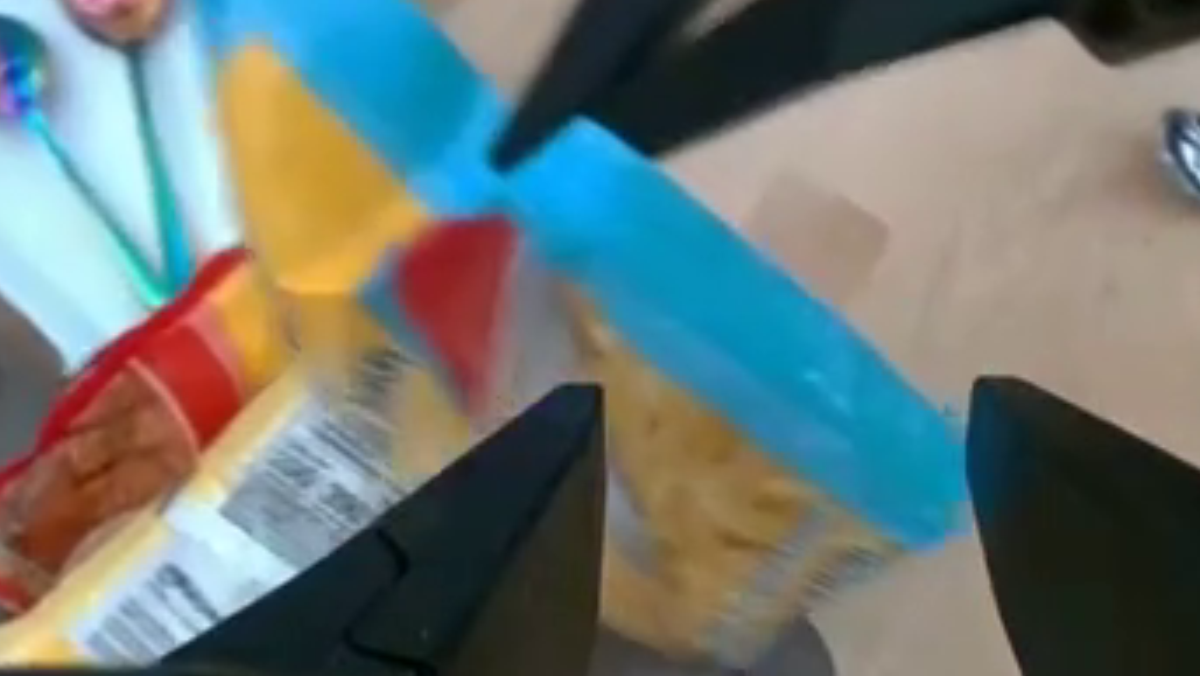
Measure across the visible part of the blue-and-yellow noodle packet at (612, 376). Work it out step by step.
Actual size ~ 9.8 cm
Opposite edges: (201, 21), (853, 583)
Size in the image = sqrt((853 - 201)**2 + (583 - 21)**2) = 861 px
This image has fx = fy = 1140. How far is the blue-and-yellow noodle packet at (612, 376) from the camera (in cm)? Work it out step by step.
Distance = focal length * actual size / size in the image = 1140 * 9.8 / 861 = 13.0 cm
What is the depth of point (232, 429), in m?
0.278
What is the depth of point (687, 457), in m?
0.124
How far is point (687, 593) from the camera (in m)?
0.131
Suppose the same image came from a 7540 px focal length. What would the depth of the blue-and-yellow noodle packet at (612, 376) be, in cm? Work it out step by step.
Distance = focal length * actual size / size in the image = 7540 * 9.8 / 861 = 85.8 cm
